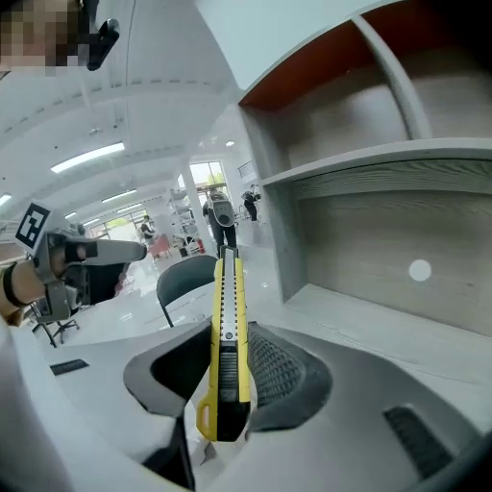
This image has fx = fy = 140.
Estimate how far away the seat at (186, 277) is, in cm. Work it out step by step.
Real size ~ 40.6 cm
Edge pixels: (161, 306), (207, 255)
Apparent size = sqrt((207 - 161)**2 + (306 - 255)**2) = 69 px
Distance = focal length * real size / apparent size = 140 * 40.6 / 69 = 82.4 cm
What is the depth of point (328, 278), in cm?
38.5
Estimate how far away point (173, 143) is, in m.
2.806
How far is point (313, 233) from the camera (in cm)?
38.1
